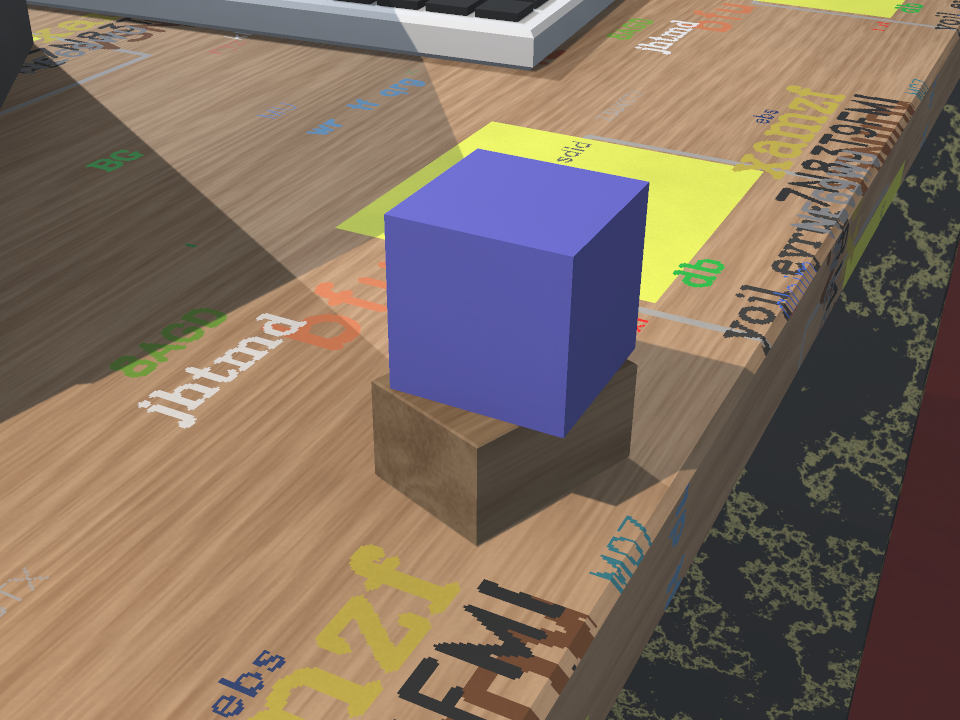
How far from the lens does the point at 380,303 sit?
0.273m

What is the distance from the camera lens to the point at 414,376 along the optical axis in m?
0.200

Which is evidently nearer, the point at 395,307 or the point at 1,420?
the point at 395,307

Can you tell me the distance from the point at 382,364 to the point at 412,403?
0.167ft

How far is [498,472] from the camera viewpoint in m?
0.196

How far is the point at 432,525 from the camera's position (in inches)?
8.08

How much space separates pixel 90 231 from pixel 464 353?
149mm

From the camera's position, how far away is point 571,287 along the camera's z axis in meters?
0.178

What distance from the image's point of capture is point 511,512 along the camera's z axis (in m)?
0.203

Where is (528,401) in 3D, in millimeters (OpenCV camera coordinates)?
(8, 7, 192)

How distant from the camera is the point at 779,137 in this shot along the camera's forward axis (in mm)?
366

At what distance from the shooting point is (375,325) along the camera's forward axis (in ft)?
0.867

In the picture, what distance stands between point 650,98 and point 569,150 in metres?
0.055

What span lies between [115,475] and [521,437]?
7.5cm

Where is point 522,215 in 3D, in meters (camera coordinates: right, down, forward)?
(0.007, -0.022, 0.188)

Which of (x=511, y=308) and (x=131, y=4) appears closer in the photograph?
(x=511, y=308)

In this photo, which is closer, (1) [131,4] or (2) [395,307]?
(2) [395,307]
